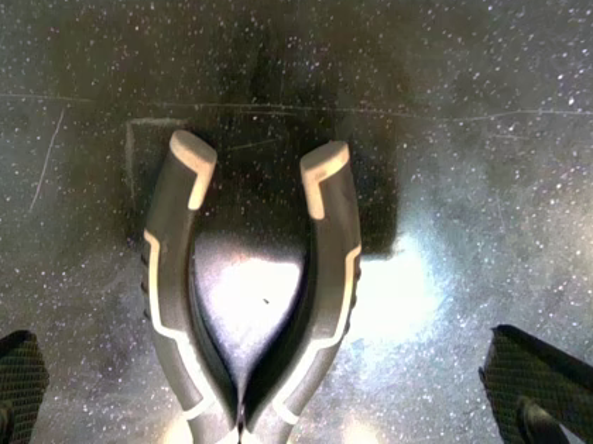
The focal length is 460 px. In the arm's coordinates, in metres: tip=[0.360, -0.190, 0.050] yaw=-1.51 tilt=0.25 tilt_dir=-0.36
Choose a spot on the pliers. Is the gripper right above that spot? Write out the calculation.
Pliers: at (257, 420)
Where the gripper would land: (249, 285)
Offset right in the image ≈ 0.002 m
Offset up in the image ≈ -0.036 m
Image right, in the arm's axes = (cos(yaw), sin(yaw)) = (cos(-1.51), sin(-1.51)) = (0.061, -0.998)
Image up, in the arm's axes = (-sin(yaw), cos(yaw)) = (0.998, 0.061)
Move = offset right × image right + offset up × image up = 0.002 × (0.061, -0.998) + (-0.036) × (0.998, 0.061) = (-0.036, -0.004) m
Goal = tip + move = (0.360, -0.190) + (-0.036, -0.004) = (0.324, -0.194) m
Distance to move = √((-0.036)² + (-0.004)²) = 0.036 m
Lined up (within 0.02 m)? 0.036 ≥ 0.02, so no
